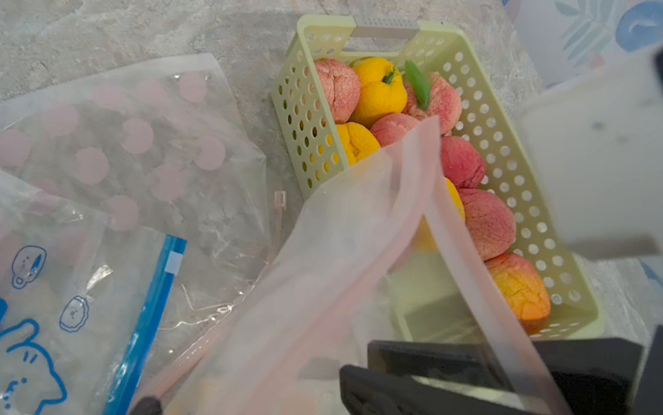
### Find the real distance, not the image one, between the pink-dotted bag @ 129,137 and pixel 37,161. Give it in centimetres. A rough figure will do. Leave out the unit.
7

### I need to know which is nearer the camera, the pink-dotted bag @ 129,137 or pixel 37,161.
pixel 37,161

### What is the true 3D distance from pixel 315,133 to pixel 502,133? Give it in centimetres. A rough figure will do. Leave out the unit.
21

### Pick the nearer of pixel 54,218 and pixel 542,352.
pixel 542,352

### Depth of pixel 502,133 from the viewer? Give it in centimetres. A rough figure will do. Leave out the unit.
44

